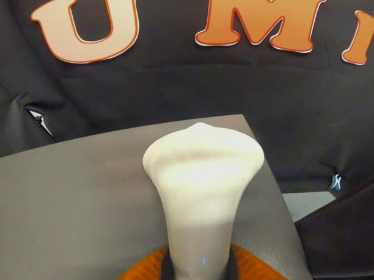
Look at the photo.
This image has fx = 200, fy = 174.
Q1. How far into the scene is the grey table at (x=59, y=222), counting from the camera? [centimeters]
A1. Maybe 15.5 centimeters.

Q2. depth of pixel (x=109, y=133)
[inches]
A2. Approximately 9.7 inches.

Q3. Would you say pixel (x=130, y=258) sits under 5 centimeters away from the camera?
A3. No.

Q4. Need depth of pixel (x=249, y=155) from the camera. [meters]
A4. About 0.176 meters.

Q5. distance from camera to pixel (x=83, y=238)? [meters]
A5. 0.143 meters.

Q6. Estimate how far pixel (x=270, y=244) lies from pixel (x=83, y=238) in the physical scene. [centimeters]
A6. roughly 16.6 centimeters

